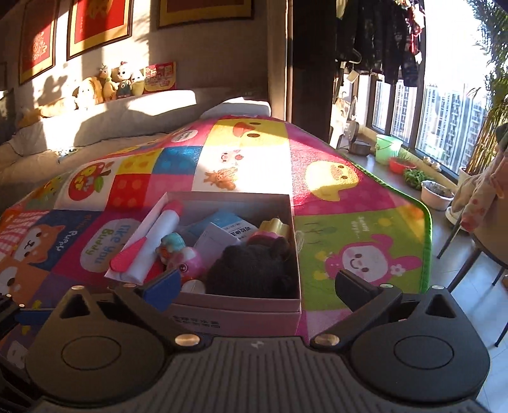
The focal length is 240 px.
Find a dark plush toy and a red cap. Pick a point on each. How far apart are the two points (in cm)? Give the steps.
Dark plush toy: at (253, 271), depth ≈ 21.8 cm
Red cap: at (175, 205), depth ≈ 34.6 cm
Difference across the image ≈ 13.8 cm
Depth difference = 34.6 − 21.8 = 12.8 cm
Distance = √(difference across the image² + depth difference²) = √(13.8² + 12.8²) = 18.8 cm
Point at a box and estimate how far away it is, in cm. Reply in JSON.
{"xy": [203, 313], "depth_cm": 19.8}
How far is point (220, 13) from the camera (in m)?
1.146
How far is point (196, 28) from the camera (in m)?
1.201
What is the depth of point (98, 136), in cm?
132.4
